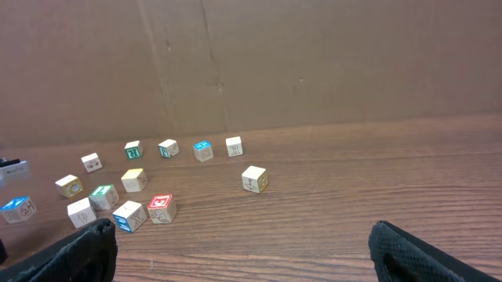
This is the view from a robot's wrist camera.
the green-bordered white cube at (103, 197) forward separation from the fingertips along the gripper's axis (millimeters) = 267
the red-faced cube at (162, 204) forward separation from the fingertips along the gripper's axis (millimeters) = 224
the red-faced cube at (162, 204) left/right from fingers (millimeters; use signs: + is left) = +126
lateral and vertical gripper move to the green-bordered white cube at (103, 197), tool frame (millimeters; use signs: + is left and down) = +241, +188
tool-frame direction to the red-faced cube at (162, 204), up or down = down
